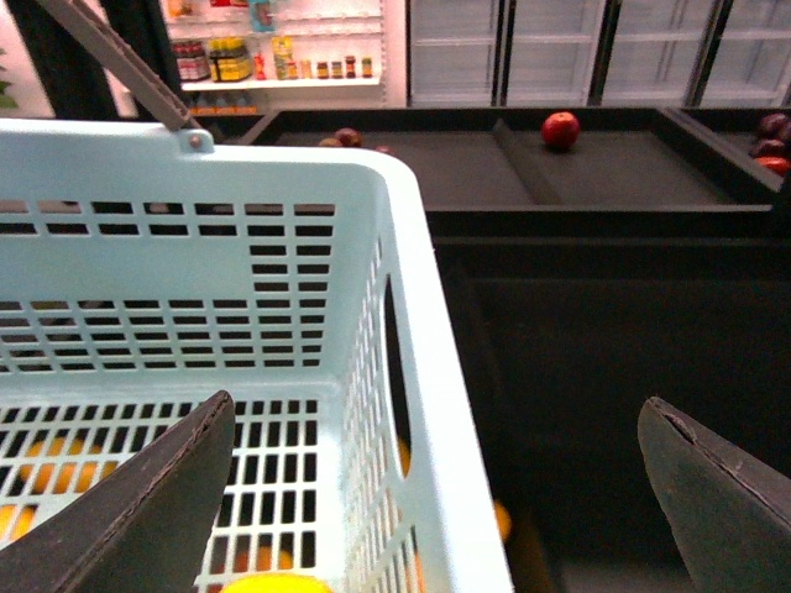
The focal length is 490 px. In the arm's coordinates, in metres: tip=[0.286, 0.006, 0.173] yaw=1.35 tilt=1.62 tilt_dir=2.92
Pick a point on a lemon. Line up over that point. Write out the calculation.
Lemon: at (22, 519)
Going straight down, the gripper lands at: (433, 579)
Offset right in the picture ≈ -0.247 m
Offset up in the picture ≈ 0.129 m
Picture right, in the arm's axes = (cos(yaw), sin(yaw)) = (cos(1.35), sin(1.35)) = (0.219, 0.976)
Picture up, in the arm's axes = (-sin(yaw), cos(yaw)) = (-0.976, 0.219)
Move = offset right × picture right + offset up × picture up = -0.247 × (0.219, 0.976) + 0.129 × (-0.976, 0.219) = (-0.180, -0.213) m
Target = tip + move = (0.286, 0.006) + (-0.180, -0.213) = (0.106, -0.207) m
Distance to move = √((-0.180)² + (-0.213)²) = 0.279 m
Lined up before moving (within 0.02 m)? 0.279 ≥ 0.02, so no
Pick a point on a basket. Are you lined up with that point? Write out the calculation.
Basket: at (179, 268)
Going straight down, the gripper lands at: (433, 579)
Offset right in the picture ≈ -0.148 m
Offset up in the picture ≈ 0.208 m
Picture right, in the arm's axes = (cos(yaw), sin(yaw)) = (cos(1.35), sin(1.35)) = (0.219, 0.976)
Picture up, in the arm's axes = (-sin(yaw), cos(yaw)) = (-0.976, 0.219)
Move = offset right × picture right + offset up × picture up = -0.148 × (0.219, 0.976) + 0.208 × (-0.976, 0.219) = (-0.235, -0.099) m
Target = tip + move = (0.286, 0.006) + (-0.235, -0.099) = (0.051, -0.093) m
Distance to move = √((-0.235)² + (-0.099)²) = 0.255 m
Lined up (within 0.02 m)? 0.255 ≥ 0.02, so no
